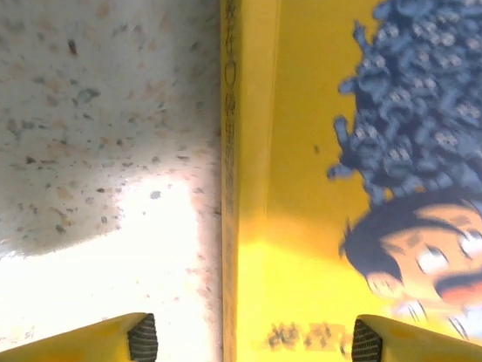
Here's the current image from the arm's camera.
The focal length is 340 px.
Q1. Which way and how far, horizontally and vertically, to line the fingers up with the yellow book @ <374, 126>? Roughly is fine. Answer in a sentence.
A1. Move the gripper 1 inch to the right and 2 inches up.

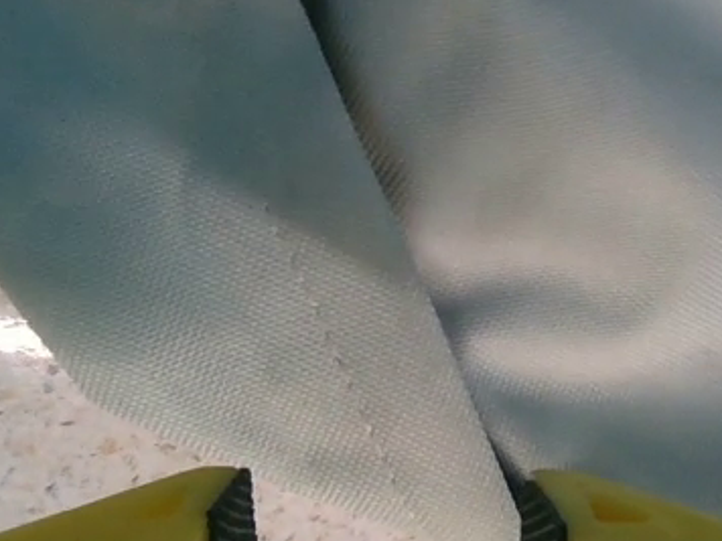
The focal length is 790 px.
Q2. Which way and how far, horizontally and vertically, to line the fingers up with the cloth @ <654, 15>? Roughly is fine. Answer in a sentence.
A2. Move the gripper 2 inches to the right and 2 inches up.

